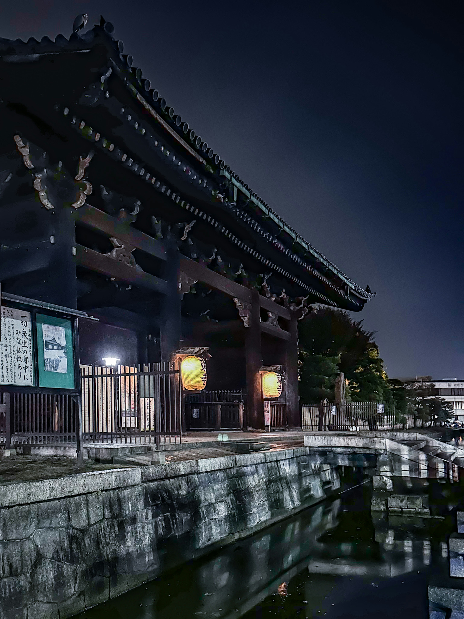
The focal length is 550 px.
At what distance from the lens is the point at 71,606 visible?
19.3 feet

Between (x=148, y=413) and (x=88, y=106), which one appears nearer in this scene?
(x=88, y=106)

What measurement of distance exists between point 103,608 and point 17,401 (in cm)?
471

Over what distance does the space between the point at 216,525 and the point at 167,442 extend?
2460 mm

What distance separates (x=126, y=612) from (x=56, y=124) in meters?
7.44

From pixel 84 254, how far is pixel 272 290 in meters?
10.8

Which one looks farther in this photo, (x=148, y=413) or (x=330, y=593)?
(x=148, y=413)

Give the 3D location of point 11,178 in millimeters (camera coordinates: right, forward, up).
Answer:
(-4102, 10266, 2447)

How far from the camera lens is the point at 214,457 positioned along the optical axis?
9375 mm

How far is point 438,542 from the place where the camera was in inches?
400

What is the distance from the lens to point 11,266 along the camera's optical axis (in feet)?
36.3

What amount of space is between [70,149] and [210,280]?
270 inches

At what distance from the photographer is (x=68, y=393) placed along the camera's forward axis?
755 centimetres

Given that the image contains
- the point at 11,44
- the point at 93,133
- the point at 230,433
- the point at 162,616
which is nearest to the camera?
the point at 162,616

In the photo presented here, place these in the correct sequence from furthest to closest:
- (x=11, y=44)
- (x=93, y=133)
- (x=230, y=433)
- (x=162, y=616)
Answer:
(x=230, y=433) → (x=93, y=133) → (x=11, y=44) → (x=162, y=616)

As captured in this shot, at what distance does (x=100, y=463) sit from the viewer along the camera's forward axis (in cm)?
845

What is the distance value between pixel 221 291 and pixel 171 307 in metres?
3.17

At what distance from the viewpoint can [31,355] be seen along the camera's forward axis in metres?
7.12

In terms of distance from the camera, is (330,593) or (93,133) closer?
(330,593)

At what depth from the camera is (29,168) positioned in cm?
989

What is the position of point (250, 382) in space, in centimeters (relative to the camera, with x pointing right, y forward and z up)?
(61, 1873, -247)

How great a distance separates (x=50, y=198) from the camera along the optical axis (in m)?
10.3

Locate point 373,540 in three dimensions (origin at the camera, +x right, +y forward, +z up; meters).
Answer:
(2.72, 10.59, -4.44)
